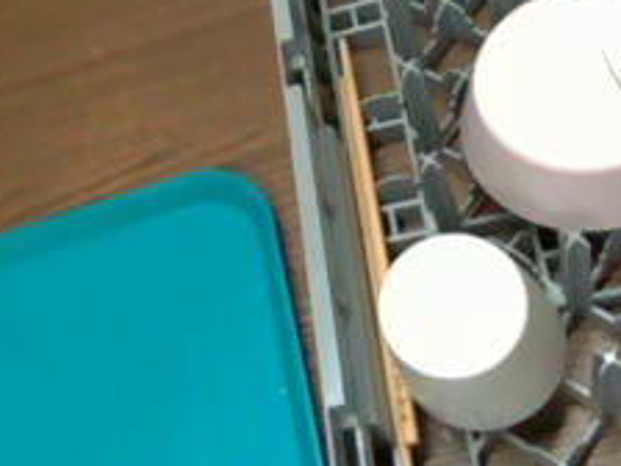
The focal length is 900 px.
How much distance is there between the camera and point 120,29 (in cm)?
63.0

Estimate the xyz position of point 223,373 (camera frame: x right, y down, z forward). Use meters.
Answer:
(-0.049, 0.077, 0.500)

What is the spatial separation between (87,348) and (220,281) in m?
0.090

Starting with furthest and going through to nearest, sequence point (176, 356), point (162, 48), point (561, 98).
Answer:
point (162, 48) → point (176, 356) → point (561, 98)

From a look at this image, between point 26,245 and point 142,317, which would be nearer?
point 142,317

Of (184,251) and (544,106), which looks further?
(184,251)

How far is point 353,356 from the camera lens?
15.89 inches

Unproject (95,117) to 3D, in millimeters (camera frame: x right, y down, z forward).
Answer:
(-148, -79, 604)

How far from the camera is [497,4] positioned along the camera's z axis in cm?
51.2

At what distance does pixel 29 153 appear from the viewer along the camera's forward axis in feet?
1.993

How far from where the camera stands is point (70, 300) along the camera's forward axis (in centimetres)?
54.5

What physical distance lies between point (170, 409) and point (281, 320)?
79 mm

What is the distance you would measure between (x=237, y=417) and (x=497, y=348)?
19.1cm

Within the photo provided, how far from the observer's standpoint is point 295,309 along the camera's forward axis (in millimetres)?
504

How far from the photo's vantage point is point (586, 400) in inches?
17.30

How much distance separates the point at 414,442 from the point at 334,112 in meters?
0.189

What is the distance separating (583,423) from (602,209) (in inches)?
4.05

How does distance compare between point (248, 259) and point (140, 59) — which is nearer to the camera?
point (248, 259)

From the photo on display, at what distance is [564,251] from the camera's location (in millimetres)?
394

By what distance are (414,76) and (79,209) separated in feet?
0.760

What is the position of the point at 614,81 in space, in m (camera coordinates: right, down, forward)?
(0.131, -0.066, 0.400)

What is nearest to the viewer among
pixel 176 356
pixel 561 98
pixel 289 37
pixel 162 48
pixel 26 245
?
pixel 561 98

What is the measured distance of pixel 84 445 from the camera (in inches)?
19.83
